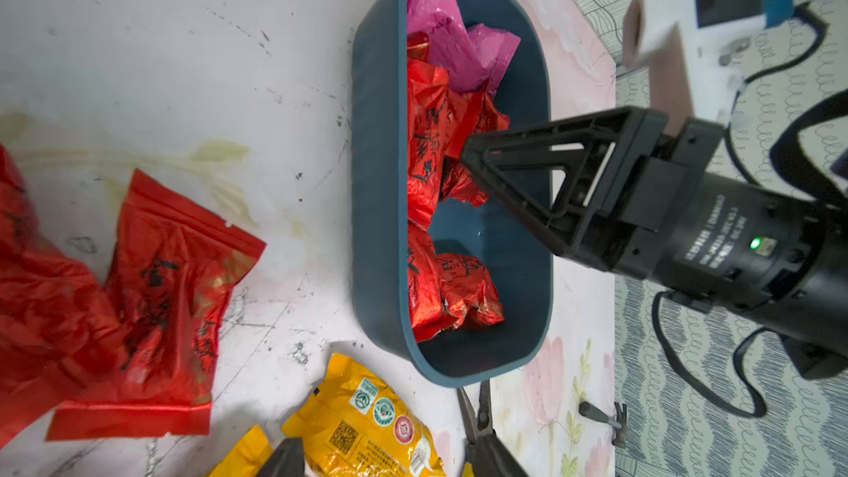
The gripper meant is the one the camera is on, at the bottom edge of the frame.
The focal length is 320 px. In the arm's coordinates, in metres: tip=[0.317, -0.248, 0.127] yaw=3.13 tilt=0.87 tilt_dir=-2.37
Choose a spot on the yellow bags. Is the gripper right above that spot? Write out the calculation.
Yellow bags: at (369, 440)
Where the gripper would land: (263, 386)
Error right in the image ≈ 0.050 m
Error up in the image ≈ -0.031 m
Image right, in the arm's axes = (cos(yaw), sin(yaw)) = (cos(3.13), sin(3.13)) = (-1.000, 0.012)
Image up, in the arm's axes = (-sin(yaw), cos(yaw)) = (-0.012, -1.000)
Move = error right × image right + error up × image up = 0.050 × (-1.000, 0.012) + (-0.031) × (-0.012, -1.000) = (-0.050, 0.032) m
Target = tip + move = (0.317, -0.248) + (-0.050, 0.032) = (0.267, -0.216) m
Length of the move = √((-0.050)² + 0.032²) = 0.059 m
Lined up (within 0.02 m)? 0.059 ≥ 0.02, so no
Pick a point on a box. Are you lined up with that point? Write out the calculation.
Box: at (375, 191)
Where the gripper would land: (263, 386)
Error right in the image ≈ 0.044 m
Error up in the image ≈ 0.102 m
Image right, in the arm's axes = (cos(yaw), sin(yaw)) = (cos(3.13), sin(3.13)) = (-1.000, 0.012)
Image up, in the arm's axes = (-sin(yaw), cos(yaw)) = (-0.012, -1.000)
Move = error right × image right + error up × image up = 0.044 × (-1.000, 0.012) + 0.102 × (-0.012, -1.000) = (-0.045, -0.101) m
Target = tip + move = (0.317, -0.248) + (-0.045, -0.101) = (0.272, -0.349) m
Length of the move = √((-0.045)² + (-0.101)²) = 0.111 m
Lined up (within 0.02 m)? 0.111 ≥ 0.02, so no
